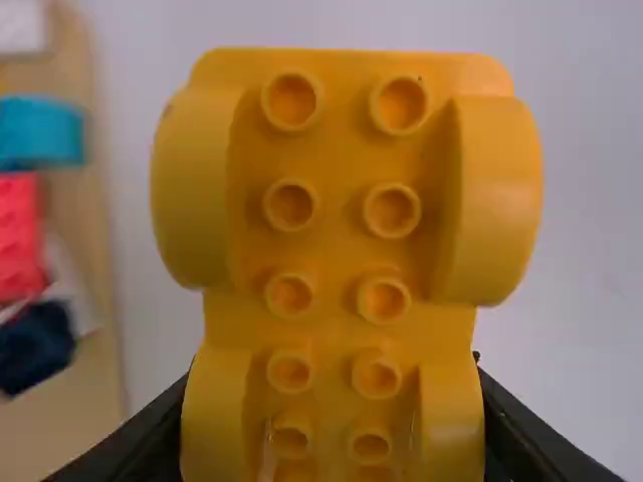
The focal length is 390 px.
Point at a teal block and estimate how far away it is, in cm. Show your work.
Position in the image: (40, 134)
Edge pixels: (42, 96), (42, 168)
Apparent size = 168 − 96 = 72 px
Actual size ≈ 3.8 cm
Distance = focal length × actual size / apparent size = 390 × 3.8 / 72 = 20.6 cm
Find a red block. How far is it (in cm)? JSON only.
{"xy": [17, 236], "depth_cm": 19.9}
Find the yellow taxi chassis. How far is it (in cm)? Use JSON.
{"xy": [342, 242], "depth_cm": 7.0}
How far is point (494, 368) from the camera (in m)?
0.262
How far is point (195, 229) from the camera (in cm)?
6.2
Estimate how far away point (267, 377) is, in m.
0.074
